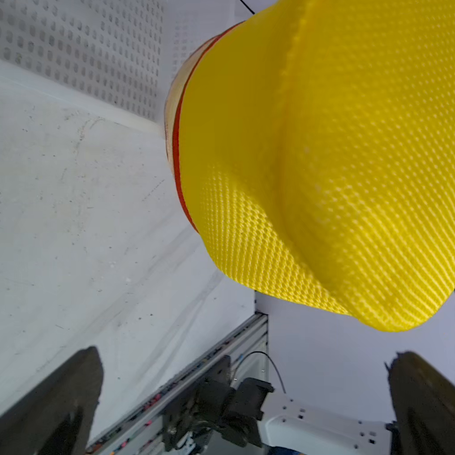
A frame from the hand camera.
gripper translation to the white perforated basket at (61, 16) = 21.2 cm to the left; 10.4 cm up; 32.5 cm forward
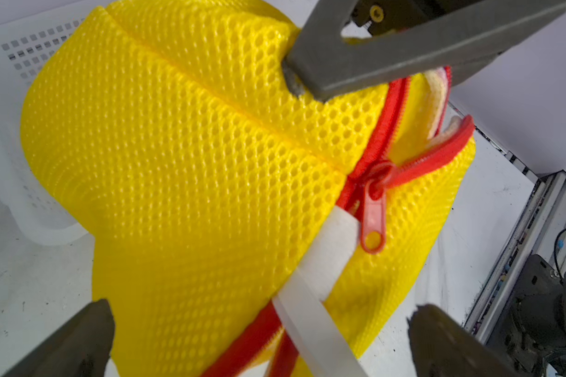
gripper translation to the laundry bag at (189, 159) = 2.5 cm to the left; 3.9 cm up; 2.5 cm forward
